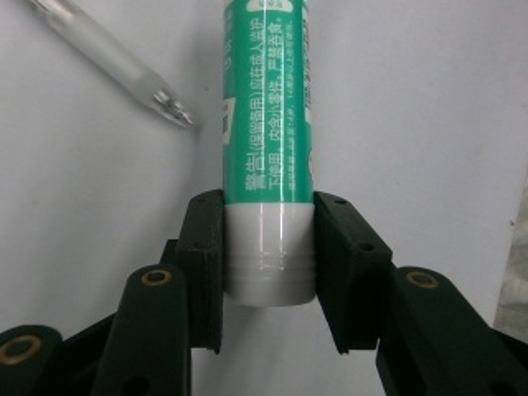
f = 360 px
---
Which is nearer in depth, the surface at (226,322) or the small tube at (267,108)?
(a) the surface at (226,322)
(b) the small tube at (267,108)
(b) the small tube at (267,108)
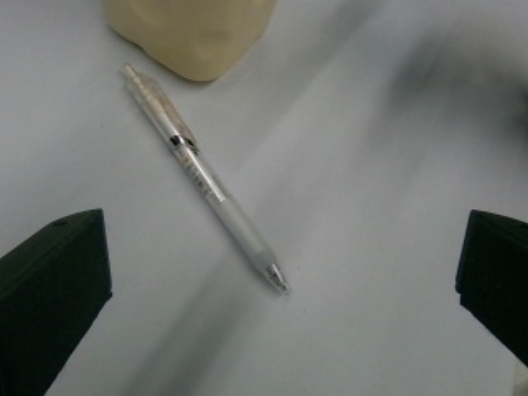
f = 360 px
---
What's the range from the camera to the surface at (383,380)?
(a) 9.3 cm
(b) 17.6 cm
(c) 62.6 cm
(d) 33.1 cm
(b) 17.6 cm
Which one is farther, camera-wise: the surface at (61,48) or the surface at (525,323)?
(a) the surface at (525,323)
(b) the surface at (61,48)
(b) the surface at (61,48)
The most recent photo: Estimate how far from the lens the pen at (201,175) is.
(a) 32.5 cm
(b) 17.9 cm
(b) 17.9 cm
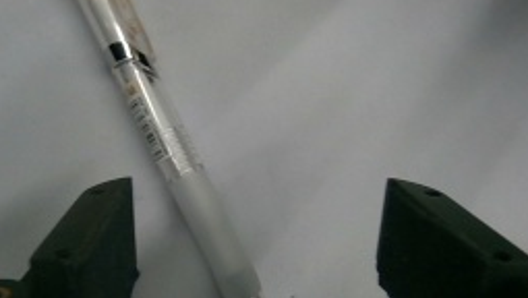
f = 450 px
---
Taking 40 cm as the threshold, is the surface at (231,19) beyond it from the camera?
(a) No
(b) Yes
(a) No
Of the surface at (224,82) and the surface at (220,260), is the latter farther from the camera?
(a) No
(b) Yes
(a) No
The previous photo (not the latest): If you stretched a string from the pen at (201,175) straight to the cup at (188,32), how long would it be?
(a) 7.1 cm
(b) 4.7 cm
(a) 7.1 cm
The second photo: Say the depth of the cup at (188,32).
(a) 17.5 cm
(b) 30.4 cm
(a) 17.5 cm
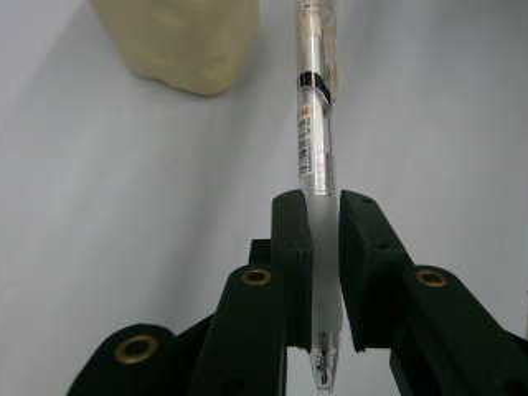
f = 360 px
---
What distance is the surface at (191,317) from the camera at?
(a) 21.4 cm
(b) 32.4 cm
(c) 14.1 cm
(a) 21.4 cm
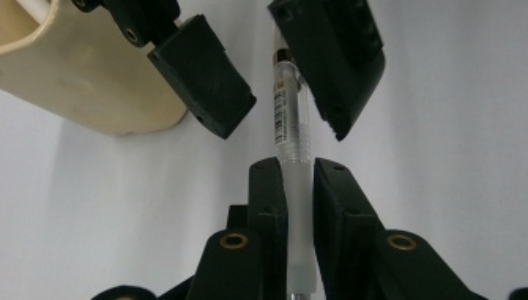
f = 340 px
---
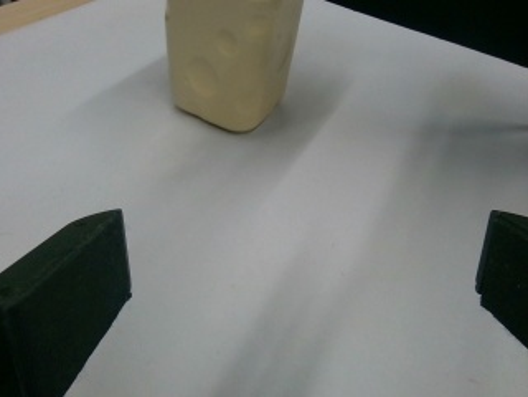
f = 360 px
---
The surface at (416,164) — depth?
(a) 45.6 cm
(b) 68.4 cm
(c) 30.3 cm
(c) 30.3 cm
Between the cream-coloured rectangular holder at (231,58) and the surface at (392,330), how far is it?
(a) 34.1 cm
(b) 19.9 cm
(b) 19.9 cm
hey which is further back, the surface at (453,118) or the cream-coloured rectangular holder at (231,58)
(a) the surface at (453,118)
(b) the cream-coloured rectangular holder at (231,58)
(a) the surface at (453,118)
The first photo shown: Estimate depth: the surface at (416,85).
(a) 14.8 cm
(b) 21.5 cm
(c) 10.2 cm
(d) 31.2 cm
(a) 14.8 cm
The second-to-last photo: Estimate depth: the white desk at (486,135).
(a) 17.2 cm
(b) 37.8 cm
(a) 17.2 cm
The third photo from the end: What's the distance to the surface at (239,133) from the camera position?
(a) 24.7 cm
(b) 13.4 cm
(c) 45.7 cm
(a) 24.7 cm
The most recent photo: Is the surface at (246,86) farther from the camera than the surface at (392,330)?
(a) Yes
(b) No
(a) Yes
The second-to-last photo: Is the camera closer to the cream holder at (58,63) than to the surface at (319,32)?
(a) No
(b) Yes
(a) No
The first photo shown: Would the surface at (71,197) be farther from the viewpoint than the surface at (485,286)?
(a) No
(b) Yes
(a) No
